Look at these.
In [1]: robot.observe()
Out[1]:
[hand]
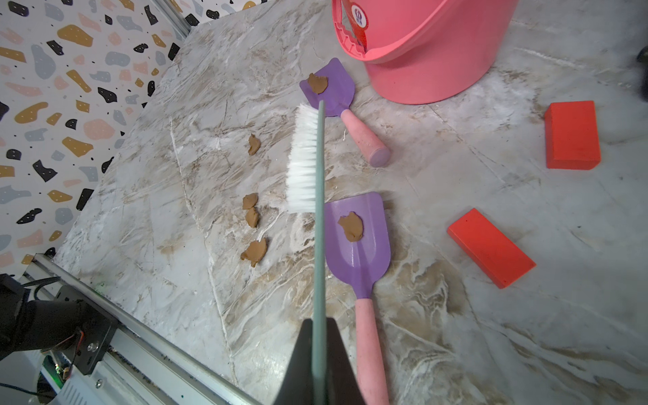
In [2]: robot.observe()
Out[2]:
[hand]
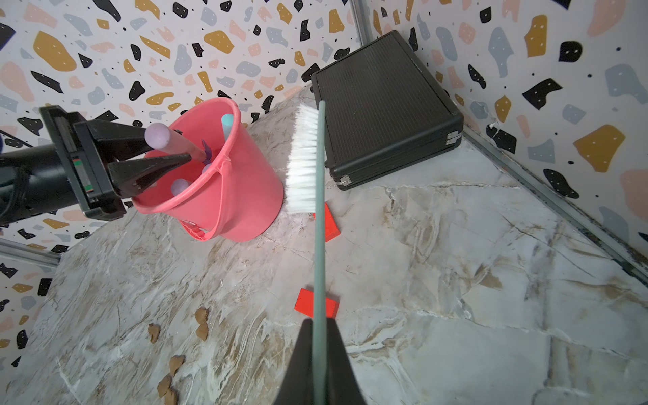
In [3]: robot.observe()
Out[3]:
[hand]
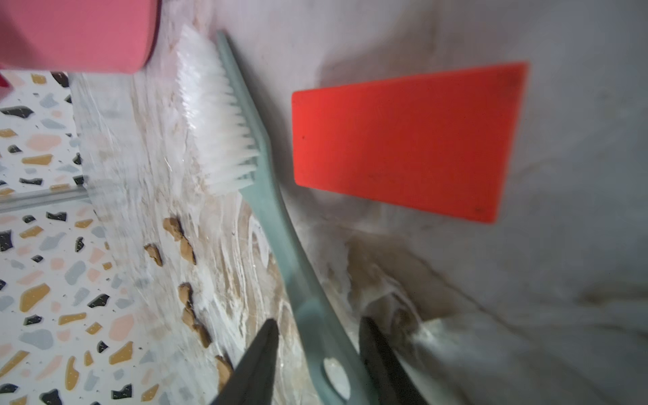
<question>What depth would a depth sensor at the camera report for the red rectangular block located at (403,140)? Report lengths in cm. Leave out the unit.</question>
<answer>5.6</answer>
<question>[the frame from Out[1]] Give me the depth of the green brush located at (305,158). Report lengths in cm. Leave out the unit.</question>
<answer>12.4</answer>
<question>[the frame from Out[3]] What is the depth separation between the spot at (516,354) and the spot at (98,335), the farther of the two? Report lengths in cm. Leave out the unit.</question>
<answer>54.1</answer>
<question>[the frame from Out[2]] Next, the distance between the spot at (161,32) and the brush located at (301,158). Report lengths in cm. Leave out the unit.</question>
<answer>59.6</answer>
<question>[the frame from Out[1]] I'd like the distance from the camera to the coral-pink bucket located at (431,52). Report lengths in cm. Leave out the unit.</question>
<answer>22.0</answer>
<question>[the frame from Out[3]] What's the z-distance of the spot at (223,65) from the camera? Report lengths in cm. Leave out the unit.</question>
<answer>10.5</answer>
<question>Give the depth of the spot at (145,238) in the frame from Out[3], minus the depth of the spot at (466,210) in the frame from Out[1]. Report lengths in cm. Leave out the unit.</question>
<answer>11.2</answer>
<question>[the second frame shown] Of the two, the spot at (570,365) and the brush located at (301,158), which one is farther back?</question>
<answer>spot at (570,365)</answer>
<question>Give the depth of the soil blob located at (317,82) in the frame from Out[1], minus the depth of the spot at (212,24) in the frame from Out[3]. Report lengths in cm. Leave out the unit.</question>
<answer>23.7</answer>
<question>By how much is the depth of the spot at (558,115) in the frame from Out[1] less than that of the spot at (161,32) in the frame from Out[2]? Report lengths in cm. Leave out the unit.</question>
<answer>28.5</answer>
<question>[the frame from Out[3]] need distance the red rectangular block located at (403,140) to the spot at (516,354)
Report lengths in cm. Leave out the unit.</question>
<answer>6.4</answer>
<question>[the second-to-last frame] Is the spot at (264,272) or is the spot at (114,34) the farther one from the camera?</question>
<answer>spot at (114,34)</answer>
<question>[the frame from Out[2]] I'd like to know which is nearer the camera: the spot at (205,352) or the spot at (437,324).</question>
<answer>spot at (437,324)</answer>
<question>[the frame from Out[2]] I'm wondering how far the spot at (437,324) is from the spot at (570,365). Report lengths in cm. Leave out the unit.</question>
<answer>11.2</answer>
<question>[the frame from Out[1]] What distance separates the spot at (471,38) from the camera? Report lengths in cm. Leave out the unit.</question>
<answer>21.3</answer>
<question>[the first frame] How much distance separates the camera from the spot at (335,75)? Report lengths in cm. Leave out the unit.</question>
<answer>35.1</answer>
